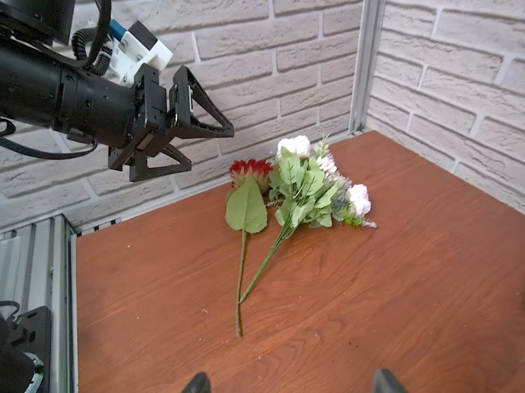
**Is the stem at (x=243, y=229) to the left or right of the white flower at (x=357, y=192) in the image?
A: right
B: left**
B

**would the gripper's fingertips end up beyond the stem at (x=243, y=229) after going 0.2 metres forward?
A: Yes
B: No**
B

